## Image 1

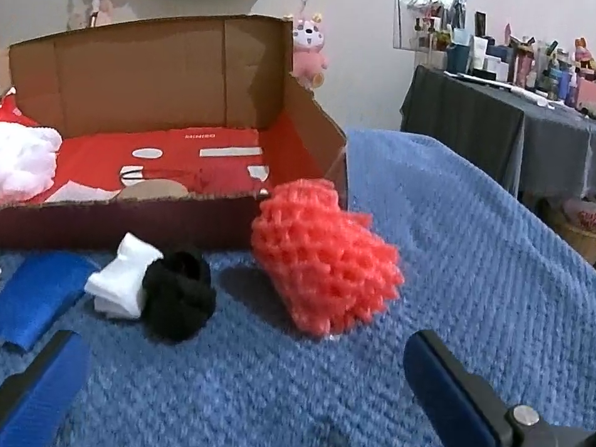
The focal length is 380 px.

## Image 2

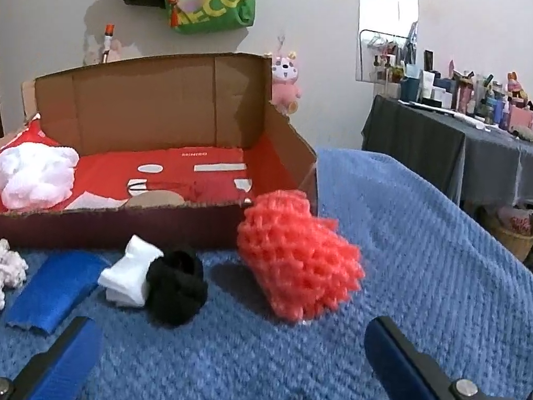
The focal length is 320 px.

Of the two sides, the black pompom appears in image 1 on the left.
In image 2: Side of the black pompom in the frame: left.
